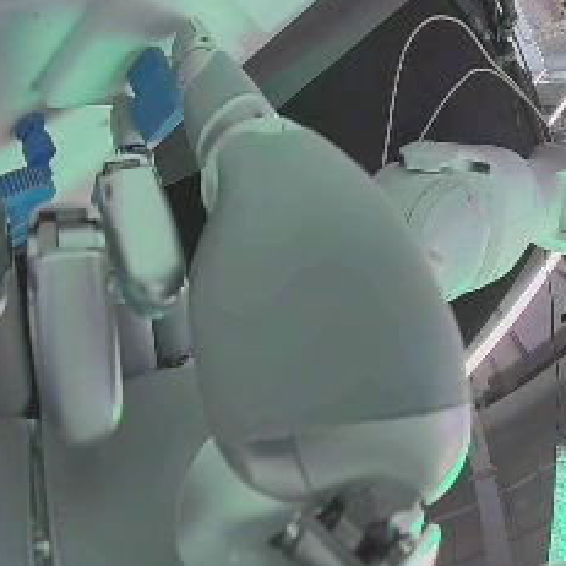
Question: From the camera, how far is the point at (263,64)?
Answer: Approximately 27.0 centimetres.

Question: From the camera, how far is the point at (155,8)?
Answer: Approximately 8.9 centimetres.

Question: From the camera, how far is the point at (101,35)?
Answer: Approximately 8.1 centimetres.

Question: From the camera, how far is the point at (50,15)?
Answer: Approximately 6.3 centimetres.

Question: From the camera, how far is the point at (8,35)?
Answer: Approximately 5.7 centimetres.

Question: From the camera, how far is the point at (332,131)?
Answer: Approximately 66.0 centimetres.

